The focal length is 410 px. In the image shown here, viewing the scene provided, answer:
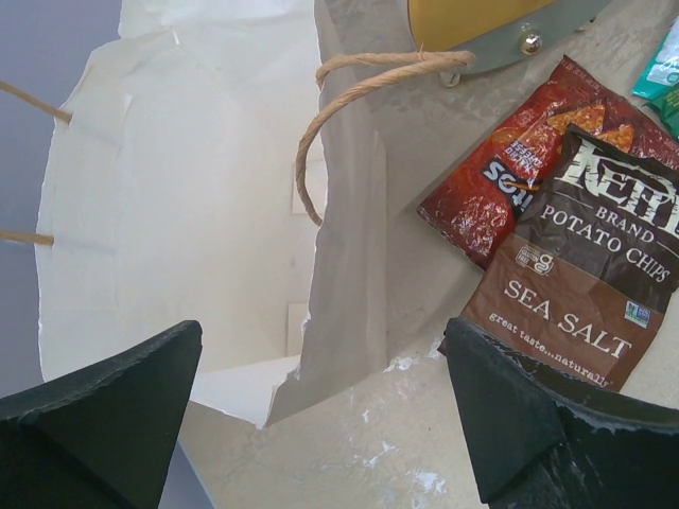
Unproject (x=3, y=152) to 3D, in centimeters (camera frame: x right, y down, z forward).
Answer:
(-39.9, -12.4, 47.8)

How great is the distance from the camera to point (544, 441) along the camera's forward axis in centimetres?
7.8

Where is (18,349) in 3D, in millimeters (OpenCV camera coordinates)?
(-371, 104, 464)

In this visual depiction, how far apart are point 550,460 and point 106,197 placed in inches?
11.10

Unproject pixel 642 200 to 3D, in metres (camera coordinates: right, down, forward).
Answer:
(0.278, -0.053, 0.380)

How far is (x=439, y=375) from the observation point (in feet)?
1.461

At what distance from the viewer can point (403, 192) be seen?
491 mm

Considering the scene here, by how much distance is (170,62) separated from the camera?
29.6cm

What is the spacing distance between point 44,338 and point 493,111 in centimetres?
47.3

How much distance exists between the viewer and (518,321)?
393mm

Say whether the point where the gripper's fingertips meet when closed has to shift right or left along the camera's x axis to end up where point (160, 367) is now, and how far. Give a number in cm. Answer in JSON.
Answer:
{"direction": "left", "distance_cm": 4.3}

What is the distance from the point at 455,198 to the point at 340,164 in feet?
0.750

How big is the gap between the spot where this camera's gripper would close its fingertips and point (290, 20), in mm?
233

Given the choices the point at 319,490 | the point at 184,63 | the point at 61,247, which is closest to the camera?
the point at 61,247

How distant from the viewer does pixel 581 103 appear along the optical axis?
16.44 inches

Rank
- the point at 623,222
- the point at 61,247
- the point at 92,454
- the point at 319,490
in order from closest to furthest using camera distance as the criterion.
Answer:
the point at 92,454 < the point at 61,247 < the point at 623,222 < the point at 319,490

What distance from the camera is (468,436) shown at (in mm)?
124

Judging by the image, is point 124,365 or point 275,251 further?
point 275,251

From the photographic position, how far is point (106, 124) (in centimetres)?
26.3

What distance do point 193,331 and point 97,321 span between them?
143 millimetres

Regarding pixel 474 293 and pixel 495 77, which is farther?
pixel 495 77

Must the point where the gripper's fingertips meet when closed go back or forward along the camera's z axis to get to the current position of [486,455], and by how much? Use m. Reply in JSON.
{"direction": "back", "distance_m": 0.040}

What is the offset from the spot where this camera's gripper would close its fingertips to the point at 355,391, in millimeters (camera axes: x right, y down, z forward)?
(21, 127, 319)

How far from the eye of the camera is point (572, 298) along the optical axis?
383mm

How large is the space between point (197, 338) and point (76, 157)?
0.172m

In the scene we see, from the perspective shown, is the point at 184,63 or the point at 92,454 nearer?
the point at 92,454

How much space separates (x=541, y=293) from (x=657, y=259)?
0.104 metres
